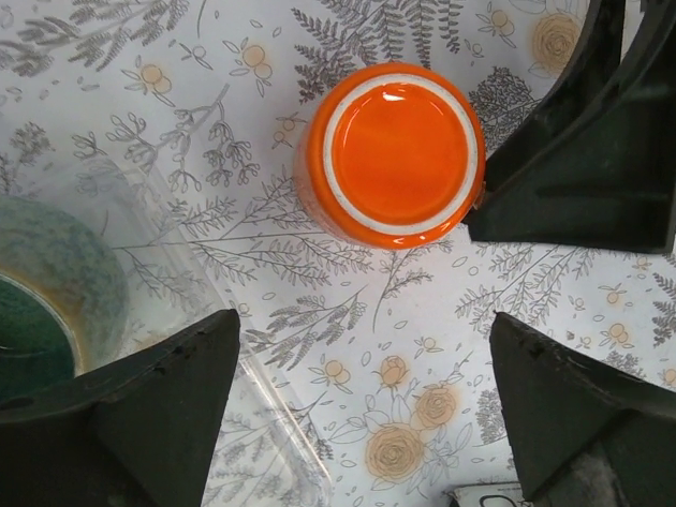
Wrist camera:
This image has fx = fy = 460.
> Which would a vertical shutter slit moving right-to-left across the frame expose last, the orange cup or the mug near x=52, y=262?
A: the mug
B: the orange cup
A
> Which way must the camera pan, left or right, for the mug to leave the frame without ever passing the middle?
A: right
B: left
A
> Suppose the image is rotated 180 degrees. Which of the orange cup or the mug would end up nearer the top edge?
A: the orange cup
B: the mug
B
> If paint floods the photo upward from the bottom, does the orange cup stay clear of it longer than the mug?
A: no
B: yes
B
